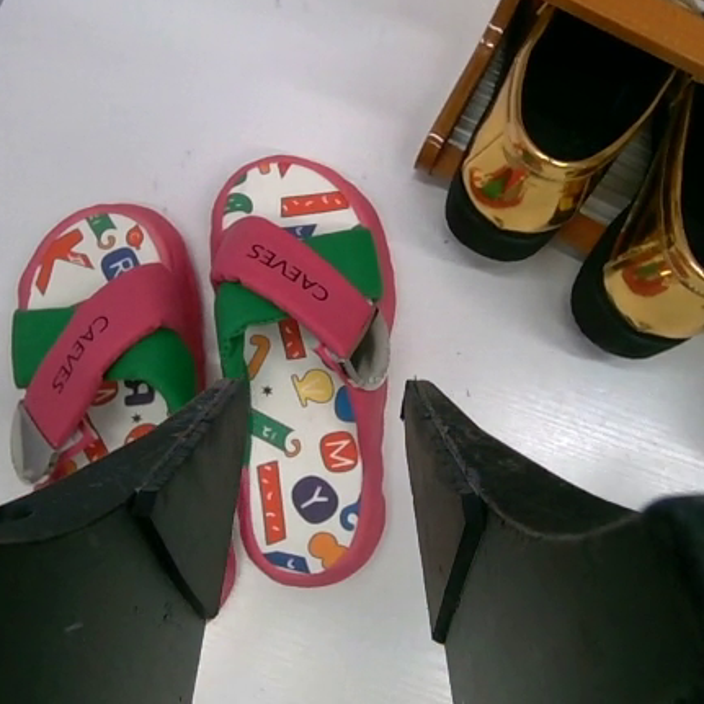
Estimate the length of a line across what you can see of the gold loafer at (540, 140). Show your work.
Physical size ≈ 6.5 cm
Opposite edges: (489, 111), (601, 175)
Size in the image = √((601 − 489)² + (175 − 111)²) = 129 px
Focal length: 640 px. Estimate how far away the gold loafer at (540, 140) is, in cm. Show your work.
Distance from the camera = focal length × physical size ÷ size in the image = 640 × 6.5 ÷ 129 = 32.2 cm
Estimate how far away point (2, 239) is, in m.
0.417
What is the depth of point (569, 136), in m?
0.310
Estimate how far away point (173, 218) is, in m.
0.420
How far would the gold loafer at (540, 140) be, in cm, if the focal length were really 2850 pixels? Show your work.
Distance from the camera = focal length × physical size ÷ size in the image = 2850 × 6.5 ÷ 129 = 143.6 cm
